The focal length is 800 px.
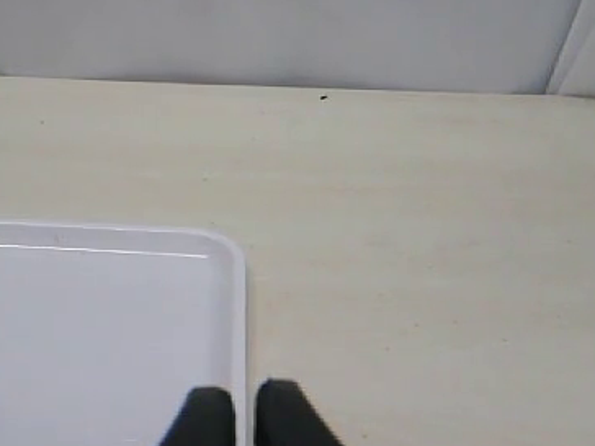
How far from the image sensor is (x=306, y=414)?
4.04 inches

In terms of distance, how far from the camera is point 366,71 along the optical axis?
68.6 centimetres

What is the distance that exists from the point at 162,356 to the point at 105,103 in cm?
31.1

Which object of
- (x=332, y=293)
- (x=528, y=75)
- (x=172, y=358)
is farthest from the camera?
(x=528, y=75)

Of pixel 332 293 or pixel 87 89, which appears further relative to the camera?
pixel 87 89

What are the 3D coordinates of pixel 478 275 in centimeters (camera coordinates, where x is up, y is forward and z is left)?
(-3.1, 48.2, -10.4)

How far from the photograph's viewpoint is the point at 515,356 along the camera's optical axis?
0.424m

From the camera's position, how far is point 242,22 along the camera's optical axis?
656 millimetres

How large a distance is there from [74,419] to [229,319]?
3.77 inches

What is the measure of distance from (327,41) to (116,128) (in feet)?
0.616

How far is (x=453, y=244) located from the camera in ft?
1.669

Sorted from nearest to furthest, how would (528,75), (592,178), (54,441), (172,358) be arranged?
(54,441) → (172,358) → (592,178) → (528,75)

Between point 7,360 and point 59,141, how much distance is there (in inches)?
9.45

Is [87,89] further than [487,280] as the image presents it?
Yes

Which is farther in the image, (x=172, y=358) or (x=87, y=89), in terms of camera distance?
(x=87, y=89)

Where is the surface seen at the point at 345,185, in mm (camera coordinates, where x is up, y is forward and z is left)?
(26, 561, -33)

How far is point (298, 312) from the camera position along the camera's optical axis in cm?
43.6

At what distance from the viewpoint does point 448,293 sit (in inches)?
18.32

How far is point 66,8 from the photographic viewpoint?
644mm

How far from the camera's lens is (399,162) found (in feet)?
1.954

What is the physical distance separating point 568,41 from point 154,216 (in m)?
0.373

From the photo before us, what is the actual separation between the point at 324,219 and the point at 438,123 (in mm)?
183

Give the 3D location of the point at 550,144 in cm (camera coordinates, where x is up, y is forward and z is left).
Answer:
(5.8, 63.8, -18.9)
